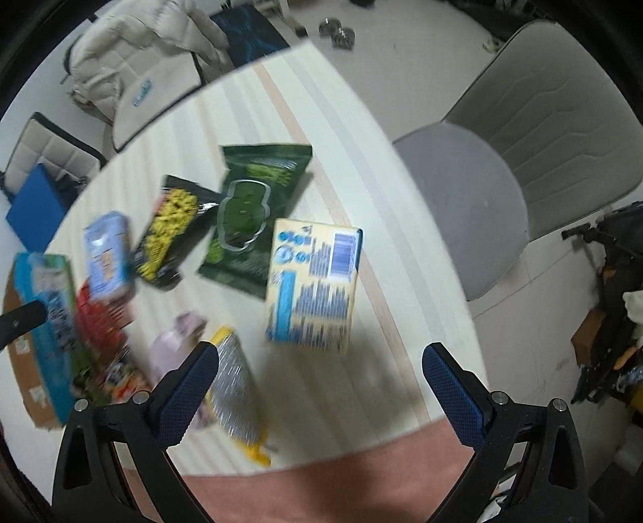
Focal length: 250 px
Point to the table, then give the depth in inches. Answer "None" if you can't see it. (361,120), 8.1 inches
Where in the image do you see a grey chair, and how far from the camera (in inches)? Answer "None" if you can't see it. (502,160), 18.0 inches
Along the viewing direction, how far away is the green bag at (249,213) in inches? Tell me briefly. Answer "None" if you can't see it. That's 7.8 inches.
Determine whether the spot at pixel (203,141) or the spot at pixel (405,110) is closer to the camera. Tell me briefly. Looks like the spot at pixel (203,141).
